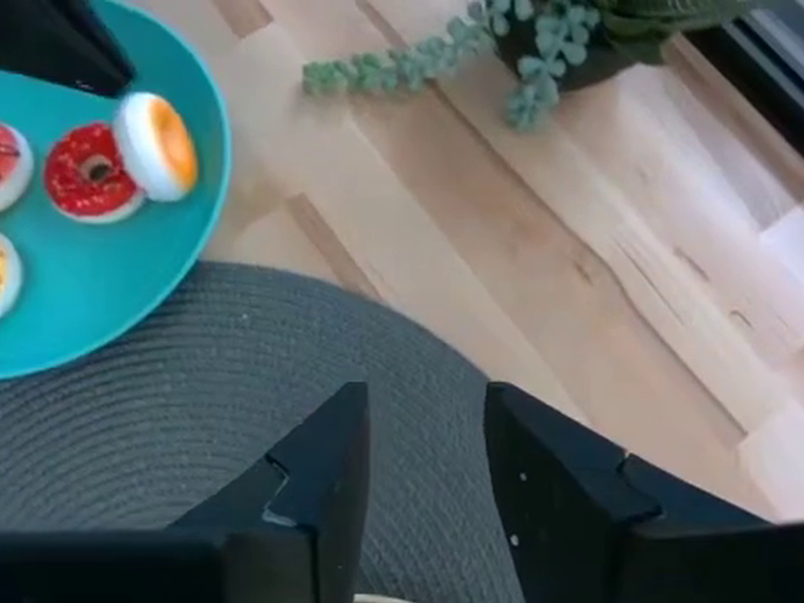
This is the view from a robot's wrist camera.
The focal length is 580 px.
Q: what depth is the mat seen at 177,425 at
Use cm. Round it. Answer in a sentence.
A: The camera sees the mat seen at 177,425 at a depth of 26 cm.
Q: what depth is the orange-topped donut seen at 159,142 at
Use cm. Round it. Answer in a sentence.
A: The camera sees the orange-topped donut seen at 159,142 at a depth of 25 cm.
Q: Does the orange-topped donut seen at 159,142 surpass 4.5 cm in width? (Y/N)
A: N
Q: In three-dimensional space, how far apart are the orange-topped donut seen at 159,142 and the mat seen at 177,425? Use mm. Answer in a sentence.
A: Taking depth into account, the orange-topped donut seen at 159,142 and the mat seen at 177,425 are 125 mm apart.
